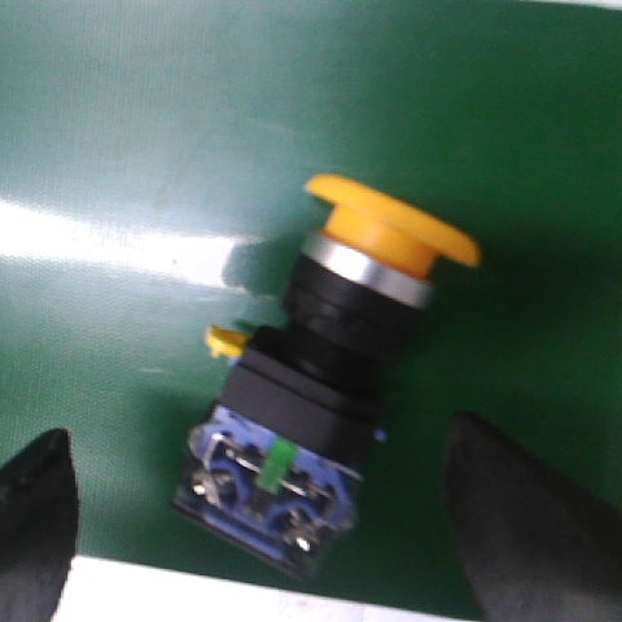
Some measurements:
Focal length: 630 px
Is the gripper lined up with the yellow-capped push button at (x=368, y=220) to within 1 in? No.
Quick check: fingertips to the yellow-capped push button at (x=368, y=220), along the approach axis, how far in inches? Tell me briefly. About 0.8 in.
